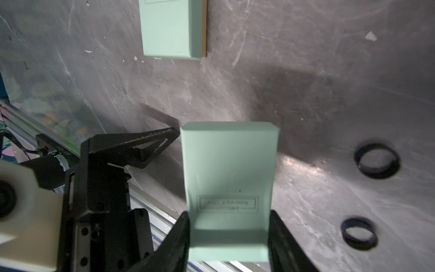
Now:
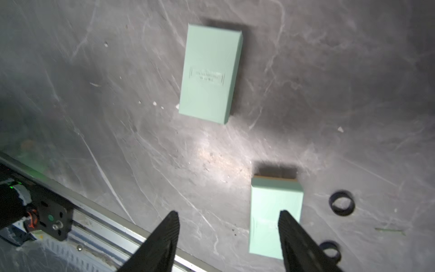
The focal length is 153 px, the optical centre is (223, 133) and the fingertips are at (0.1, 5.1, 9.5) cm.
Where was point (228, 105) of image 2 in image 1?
[192, 30]
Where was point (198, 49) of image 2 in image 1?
out of view
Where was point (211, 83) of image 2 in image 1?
[168, 3]
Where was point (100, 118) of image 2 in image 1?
[99, 85]
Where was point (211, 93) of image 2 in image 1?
[170, 17]
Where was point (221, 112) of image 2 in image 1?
[184, 40]
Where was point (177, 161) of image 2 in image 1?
[164, 121]
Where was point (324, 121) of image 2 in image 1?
[341, 28]
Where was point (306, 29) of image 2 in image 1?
out of view
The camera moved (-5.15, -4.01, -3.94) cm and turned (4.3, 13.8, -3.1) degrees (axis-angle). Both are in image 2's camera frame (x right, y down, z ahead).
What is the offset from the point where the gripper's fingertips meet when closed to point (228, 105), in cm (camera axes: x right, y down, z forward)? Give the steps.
Same point in image 1: (192, 30)
Lens distortion: small
Without the rotation = (192, 30) rotated by (-4.3, -13.8, 3.1) degrees = (159, 36)
Disparity in x = 159 - 228 = -69 px
Pixels from centre = 159 - 223 = -64 px
Depth = (focal length · move right - pixels from centre · move ahead) / disparity = (153 · (-5.15) - (-64) · (-3.94)) / (-69) = (-787.95 - 252.16) / (-69) = -1040.11 / (-69) = 15.1 cm
Right of the camera ≈ 0.4 cm
Down from the camera ≈ -2.6 cm
From the fingertips = (right, down, depth) - fingertips = (0.4, -2.6, 15.1) - (0.1, 5.1, 9.5) = (0.3, -7.7, 5.6) cm
If I closed now, would that point be between the fingertips? no
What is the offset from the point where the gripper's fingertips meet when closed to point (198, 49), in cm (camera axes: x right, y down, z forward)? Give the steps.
Same point in image 1: out of view, so can't triangulate
Estimated depth ≈ 14.4 cm
Right of the camera ≈ -2.4 cm
Down from the camera ≈ -7.4 cm
From the fingertips = (right, down, depth) - fingertips = (-2.4, -7.4, 14.4) - (0.1, 5.1, 9.5) = (-2.5, -12.5, 4.9) cm
If I closed now, would that point be between the fingertips? no
